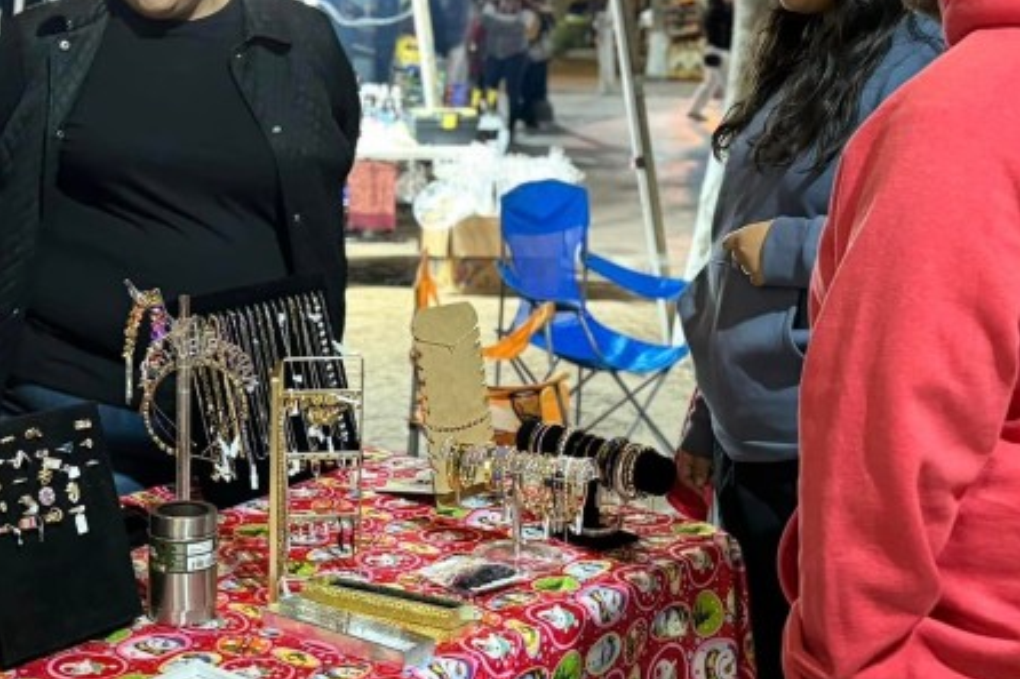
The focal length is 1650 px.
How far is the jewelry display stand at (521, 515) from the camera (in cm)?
241.8
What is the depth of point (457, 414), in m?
2.549
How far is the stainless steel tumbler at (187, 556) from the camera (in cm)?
210.7
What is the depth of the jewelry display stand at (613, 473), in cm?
248.0
